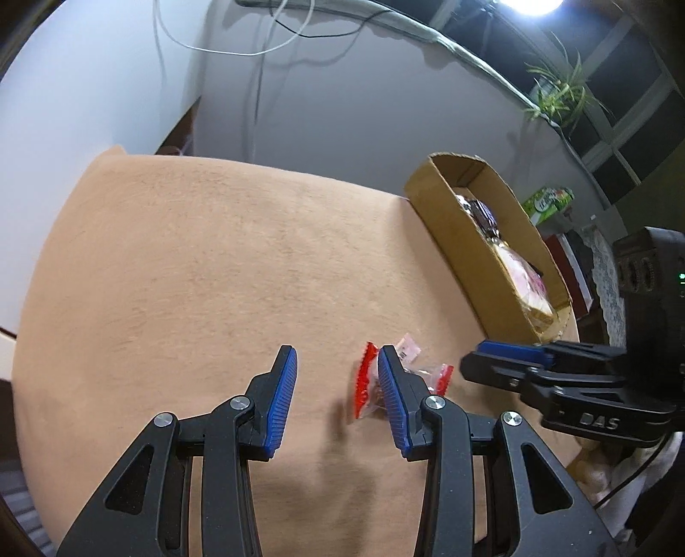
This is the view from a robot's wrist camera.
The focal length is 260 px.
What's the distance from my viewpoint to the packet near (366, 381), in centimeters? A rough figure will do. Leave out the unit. 17
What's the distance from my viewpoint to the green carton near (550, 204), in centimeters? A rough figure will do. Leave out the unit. 68
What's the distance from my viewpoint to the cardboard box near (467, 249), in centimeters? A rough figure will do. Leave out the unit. 25
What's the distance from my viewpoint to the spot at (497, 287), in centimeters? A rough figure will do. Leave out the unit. 23
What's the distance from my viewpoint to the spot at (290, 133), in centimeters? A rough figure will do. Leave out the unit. 60
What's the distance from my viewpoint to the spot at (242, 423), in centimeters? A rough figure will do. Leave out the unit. 7
